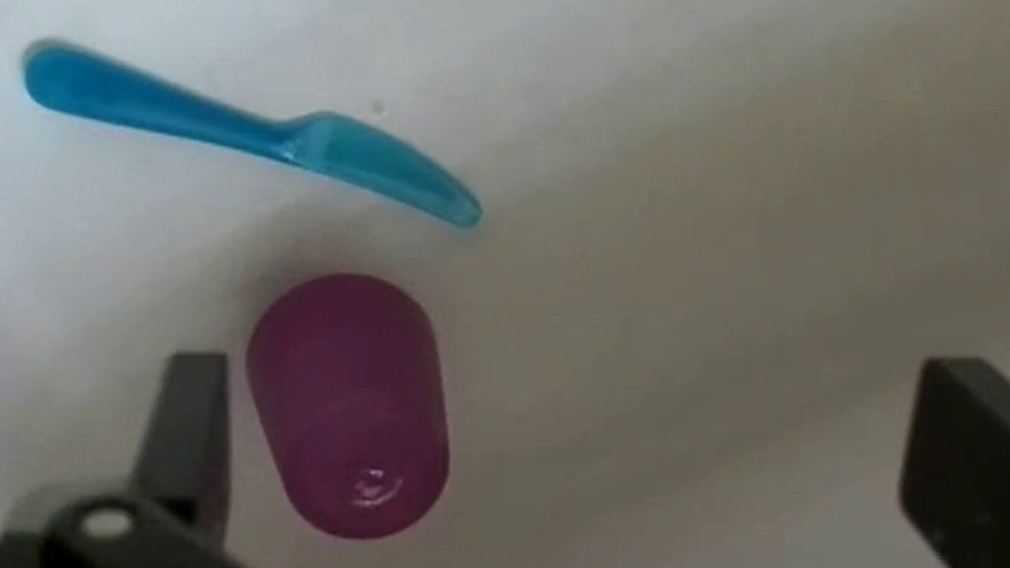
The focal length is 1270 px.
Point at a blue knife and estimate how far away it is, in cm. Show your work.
Position in the image: (246, 132)
Endpoints: (23, 63), (470, 191)
Size in the image = √((470 - 23)² + (191 - 63)²) = 465 px
Actual size ≈ 17.1 cm
Depth = focal length × actual size / size in the image = 1270 × 17.1 / 465 = 46.7 cm
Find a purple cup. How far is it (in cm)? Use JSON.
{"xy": [351, 410], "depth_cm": 43.8}
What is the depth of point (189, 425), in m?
0.135
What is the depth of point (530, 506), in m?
0.553
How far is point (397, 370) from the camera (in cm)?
45.6
